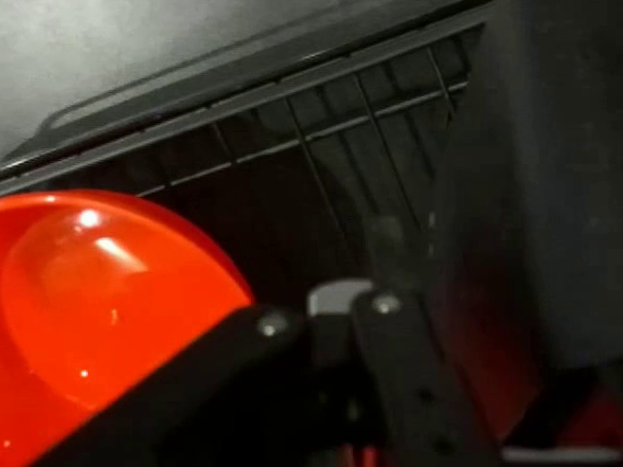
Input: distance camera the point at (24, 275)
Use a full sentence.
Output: The point at (24, 275) appears at a camera distance of 12 in.
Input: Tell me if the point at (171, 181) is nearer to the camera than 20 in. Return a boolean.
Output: True
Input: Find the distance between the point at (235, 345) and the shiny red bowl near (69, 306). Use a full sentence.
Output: distance from the point at (235, 345) to the shiny red bowl near (69, 306) is roughly 9 in
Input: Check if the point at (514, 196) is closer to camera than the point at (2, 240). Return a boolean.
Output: True
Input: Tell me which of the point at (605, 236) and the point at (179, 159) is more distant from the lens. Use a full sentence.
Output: When the point at (605, 236) and the point at (179, 159) are compared by camera distance, the farther is the point at (179, 159).
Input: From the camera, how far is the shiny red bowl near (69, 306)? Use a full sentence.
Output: In this image, the depth of the shiny red bowl near (69, 306) is roughly 13 in.
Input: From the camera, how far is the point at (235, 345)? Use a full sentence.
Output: Seen from the camera, the point at (235, 345) lies at a depth of 5 in.
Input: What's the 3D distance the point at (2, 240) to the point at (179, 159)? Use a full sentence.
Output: A straight line from the point at (2, 240) to the point at (179, 159) would be 3 in long.
